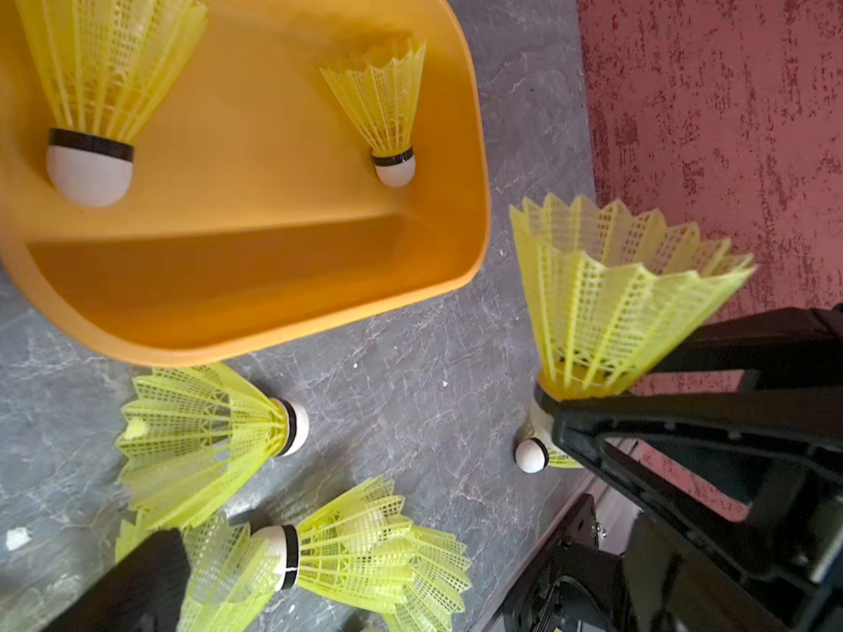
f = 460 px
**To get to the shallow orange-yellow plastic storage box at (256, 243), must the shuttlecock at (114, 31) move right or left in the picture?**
Right

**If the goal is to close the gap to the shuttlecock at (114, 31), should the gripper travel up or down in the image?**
Up

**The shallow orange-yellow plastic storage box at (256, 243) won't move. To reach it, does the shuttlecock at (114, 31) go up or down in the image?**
Down

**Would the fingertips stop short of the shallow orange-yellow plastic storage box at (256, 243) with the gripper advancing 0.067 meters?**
Yes

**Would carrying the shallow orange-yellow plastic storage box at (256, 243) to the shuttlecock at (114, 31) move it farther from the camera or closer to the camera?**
Closer

